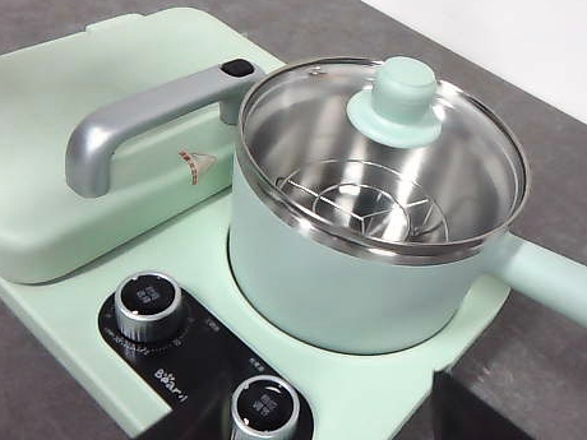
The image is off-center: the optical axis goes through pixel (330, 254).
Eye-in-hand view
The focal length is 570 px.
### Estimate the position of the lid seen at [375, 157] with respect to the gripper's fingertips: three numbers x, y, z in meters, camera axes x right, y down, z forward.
(0.028, -0.092, 0.248)

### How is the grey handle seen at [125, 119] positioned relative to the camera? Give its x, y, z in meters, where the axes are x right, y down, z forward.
(-0.108, -0.072, 0.306)

